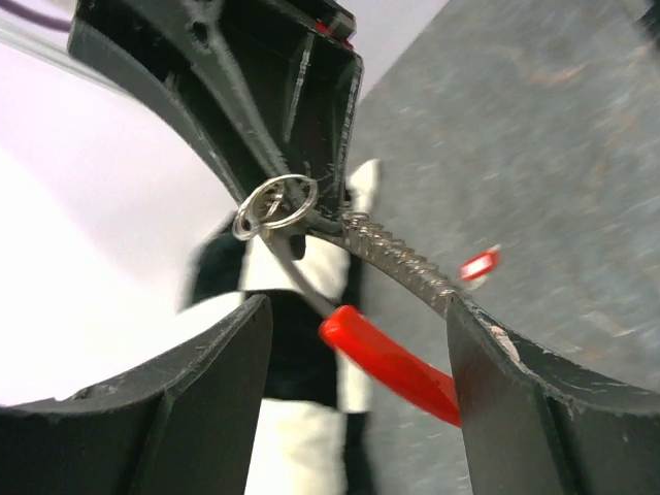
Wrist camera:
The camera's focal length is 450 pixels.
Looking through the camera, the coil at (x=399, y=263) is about 0.184 m away.
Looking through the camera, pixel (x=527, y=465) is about 0.075 m away.
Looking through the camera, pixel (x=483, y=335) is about 0.104 m away.
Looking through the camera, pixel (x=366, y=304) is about 0.656 m away.
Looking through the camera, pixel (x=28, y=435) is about 0.046 m away.
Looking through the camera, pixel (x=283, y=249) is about 0.169 m away.
